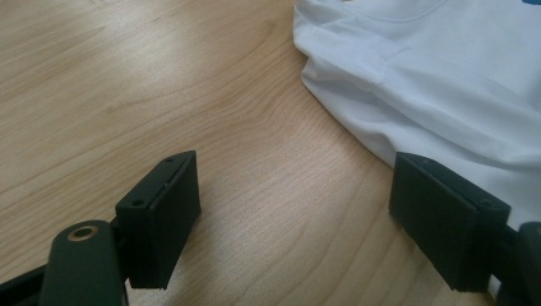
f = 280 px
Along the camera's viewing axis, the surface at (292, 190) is 4.2 in out.
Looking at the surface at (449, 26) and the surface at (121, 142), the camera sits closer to the surface at (121, 142).
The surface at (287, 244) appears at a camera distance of 3.8 in.
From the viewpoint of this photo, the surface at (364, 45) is 4.3 in away.
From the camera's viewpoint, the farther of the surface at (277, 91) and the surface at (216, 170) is the surface at (277, 91).
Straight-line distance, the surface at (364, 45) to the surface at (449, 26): 3.2 in.
